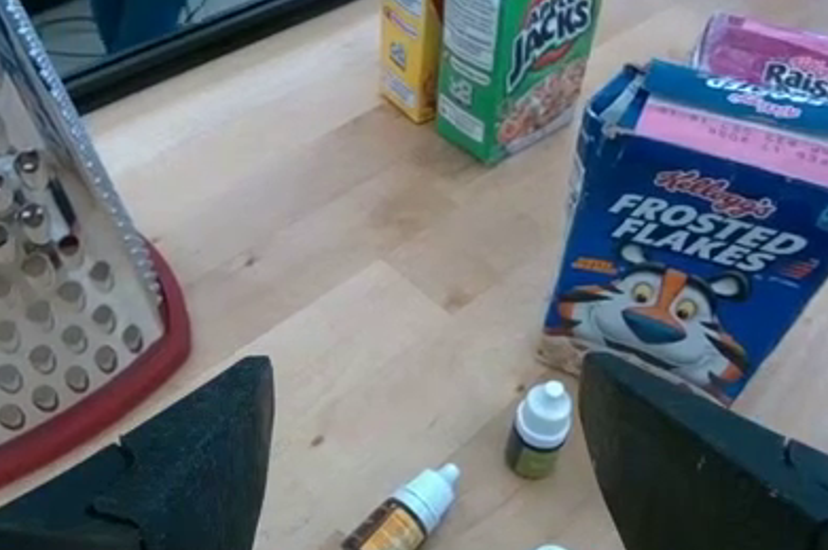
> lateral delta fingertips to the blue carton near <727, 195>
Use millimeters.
93 mm to the right
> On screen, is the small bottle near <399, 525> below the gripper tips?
yes
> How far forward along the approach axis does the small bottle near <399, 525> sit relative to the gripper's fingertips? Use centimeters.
8.3 cm
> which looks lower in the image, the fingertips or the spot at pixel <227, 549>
the spot at pixel <227, 549>
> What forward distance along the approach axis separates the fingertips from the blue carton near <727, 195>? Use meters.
0.090 m
